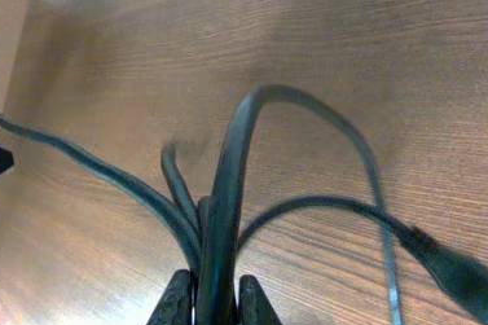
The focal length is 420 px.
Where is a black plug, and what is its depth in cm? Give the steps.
Pixel: (475, 286)
Edge pixels: (456, 302), (485, 268)
Size in pixels = √((485 - 456)² + (302 - 268)²) = 45 px
Actual size ≈ 2.6 cm
Distance from the camera = focal length · actual size / size in pixels = 420 · 2.6 / 45 = 24.3 cm
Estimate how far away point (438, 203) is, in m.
0.260
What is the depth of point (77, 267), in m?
0.579
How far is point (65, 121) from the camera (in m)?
0.705
